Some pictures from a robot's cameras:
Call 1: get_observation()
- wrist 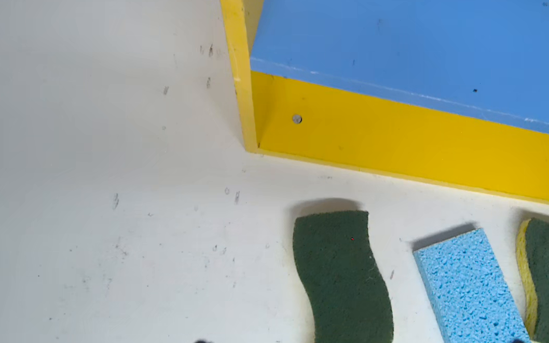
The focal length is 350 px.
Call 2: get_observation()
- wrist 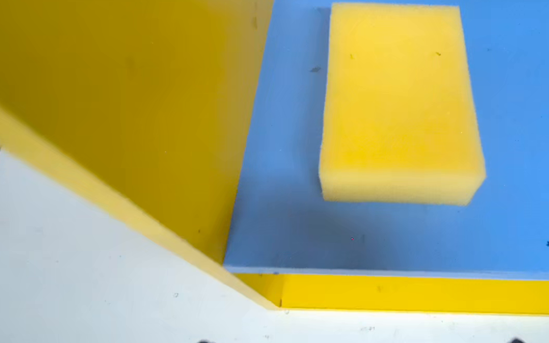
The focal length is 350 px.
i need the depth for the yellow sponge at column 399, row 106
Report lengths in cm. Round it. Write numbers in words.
Fifteen centimetres.
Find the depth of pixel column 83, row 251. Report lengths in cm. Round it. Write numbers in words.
Thirty-six centimetres.
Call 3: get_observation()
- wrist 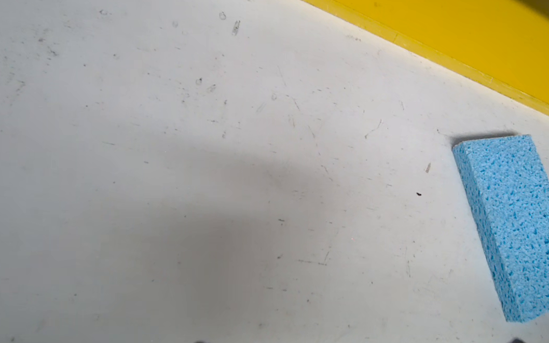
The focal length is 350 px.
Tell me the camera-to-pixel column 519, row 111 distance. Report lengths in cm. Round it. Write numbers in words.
Twenty-seven centimetres.
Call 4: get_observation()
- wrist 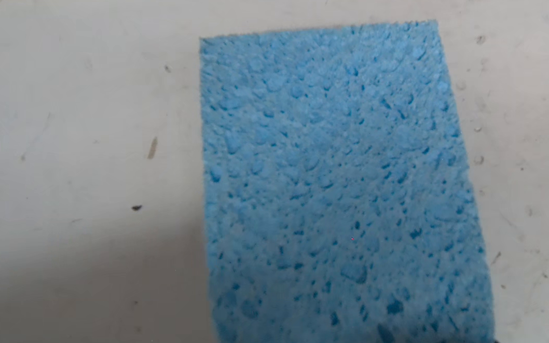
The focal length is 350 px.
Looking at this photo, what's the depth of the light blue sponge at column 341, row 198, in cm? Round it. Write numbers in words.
Ten centimetres.
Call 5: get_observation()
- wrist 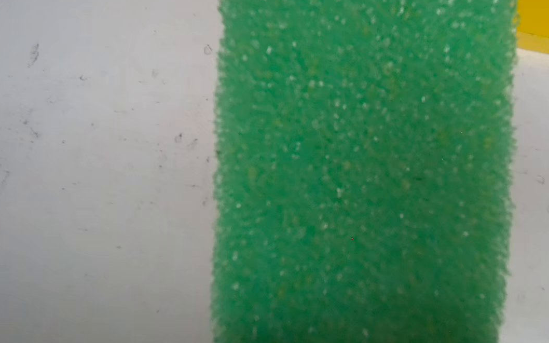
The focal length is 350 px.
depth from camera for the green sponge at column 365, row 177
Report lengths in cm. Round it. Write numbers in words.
Seven centimetres.
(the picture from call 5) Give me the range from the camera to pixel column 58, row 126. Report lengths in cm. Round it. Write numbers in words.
Twenty centimetres.
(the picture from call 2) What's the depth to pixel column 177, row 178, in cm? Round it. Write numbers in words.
Thirteen centimetres.
